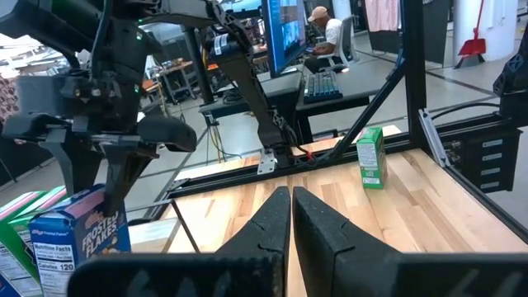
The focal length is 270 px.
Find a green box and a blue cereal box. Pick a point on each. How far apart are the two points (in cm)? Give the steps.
Green box: at (371, 148), depth ~ 55.8 cm
Blue cereal box: at (76, 235), depth ~ 22.8 cm
Difference across the image ~ 39.2 cm
Depth difference = 55.8 - 22.8 = 33.0 cm
Distance = sqrt(difference across the image**2 + depth difference**2) = sqrt(39.2**2 + 33.0**2) = 51.2 cm
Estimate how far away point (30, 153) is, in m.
4.74
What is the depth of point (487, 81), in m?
3.31
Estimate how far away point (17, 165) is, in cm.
456.5
